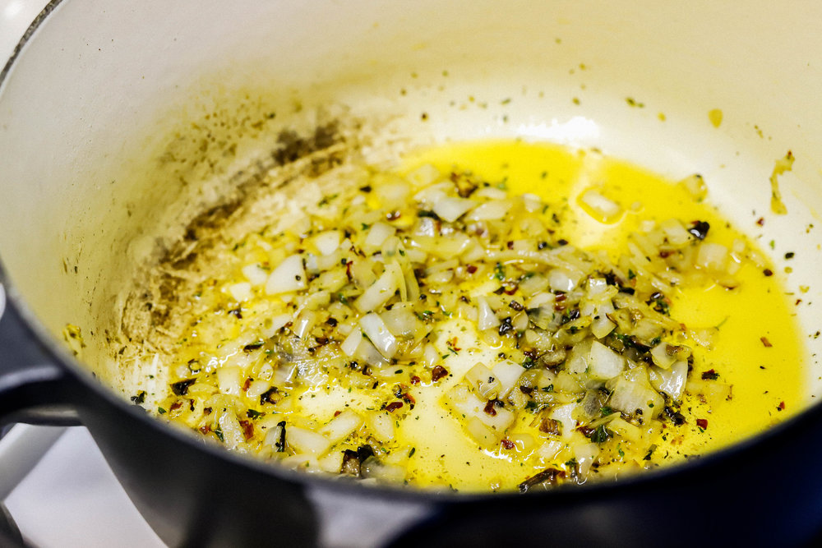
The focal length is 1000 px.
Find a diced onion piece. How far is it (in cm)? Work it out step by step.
Location: (478, 409)
Edges: (447, 393), (510, 425)
Span in the image = sqrt((510 - 447)^2 + (425 - 393)^2) = 71 px
True span: about 1.9 cm
Depth = focal length * true span / span in the image = 1000 * 1.9 / 71 = 26.8 cm
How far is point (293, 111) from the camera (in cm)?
33.0
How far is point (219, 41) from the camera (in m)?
0.302
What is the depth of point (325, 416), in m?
0.274
